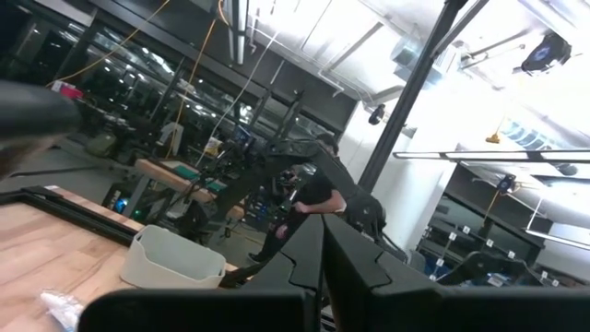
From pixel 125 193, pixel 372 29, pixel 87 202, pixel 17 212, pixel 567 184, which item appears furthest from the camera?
pixel 567 184

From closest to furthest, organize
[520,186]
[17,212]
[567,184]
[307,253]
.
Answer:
[307,253]
[17,212]
[567,184]
[520,186]

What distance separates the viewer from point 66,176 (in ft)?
10.88

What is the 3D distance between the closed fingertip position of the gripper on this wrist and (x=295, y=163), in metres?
0.59

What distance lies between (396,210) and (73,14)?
18.167 ft

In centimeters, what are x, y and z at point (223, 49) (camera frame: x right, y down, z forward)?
(-113.3, -184.6, 459.2)

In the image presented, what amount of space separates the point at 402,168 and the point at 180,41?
157.14 inches

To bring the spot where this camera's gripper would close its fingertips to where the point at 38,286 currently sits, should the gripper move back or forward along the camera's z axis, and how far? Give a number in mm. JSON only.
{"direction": "forward", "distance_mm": 346}

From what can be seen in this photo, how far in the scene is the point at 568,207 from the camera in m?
4.41

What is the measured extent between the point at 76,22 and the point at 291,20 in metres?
3.00

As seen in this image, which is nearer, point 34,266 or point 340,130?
point 34,266

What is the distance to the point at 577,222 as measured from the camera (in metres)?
4.51

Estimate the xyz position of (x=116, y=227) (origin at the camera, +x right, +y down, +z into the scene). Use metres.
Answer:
(-0.460, 0.149, 0.756)

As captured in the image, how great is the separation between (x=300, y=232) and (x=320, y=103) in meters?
5.09

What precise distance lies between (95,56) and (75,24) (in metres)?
0.49

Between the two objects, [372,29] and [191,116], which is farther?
[191,116]

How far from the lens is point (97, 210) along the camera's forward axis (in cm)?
82.5

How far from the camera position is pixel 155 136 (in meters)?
4.29

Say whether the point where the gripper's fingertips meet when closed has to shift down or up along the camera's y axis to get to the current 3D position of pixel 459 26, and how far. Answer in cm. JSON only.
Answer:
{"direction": "up", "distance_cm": 39.5}

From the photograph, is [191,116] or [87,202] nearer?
[87,202]

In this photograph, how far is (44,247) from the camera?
554 mm

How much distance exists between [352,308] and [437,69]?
3256mm

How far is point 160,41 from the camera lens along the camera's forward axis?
4.39 m

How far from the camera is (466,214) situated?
506.1 cm

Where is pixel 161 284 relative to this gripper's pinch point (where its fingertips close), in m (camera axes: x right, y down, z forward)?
(-0.276, 0.208, 0.473)

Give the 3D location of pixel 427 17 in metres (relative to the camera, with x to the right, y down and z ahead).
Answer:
(1.235, -1.438, 2.802)

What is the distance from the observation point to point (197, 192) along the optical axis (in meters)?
2.01
